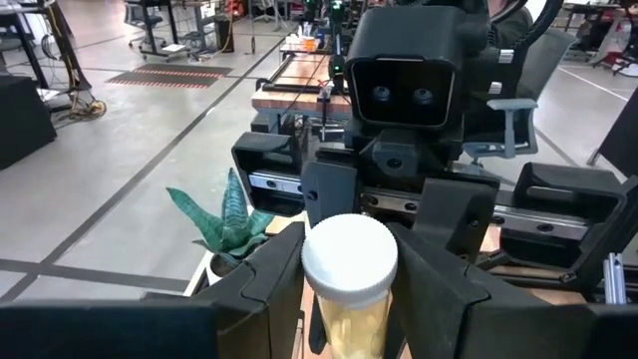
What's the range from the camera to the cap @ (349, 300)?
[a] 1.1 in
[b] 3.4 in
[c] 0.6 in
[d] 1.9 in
b
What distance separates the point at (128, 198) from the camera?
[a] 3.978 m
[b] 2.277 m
b
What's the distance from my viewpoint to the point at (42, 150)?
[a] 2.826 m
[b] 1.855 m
a
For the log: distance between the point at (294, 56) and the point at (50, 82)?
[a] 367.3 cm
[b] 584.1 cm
a
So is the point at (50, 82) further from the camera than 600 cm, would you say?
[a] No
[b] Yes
a
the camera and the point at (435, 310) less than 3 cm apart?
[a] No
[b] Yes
a
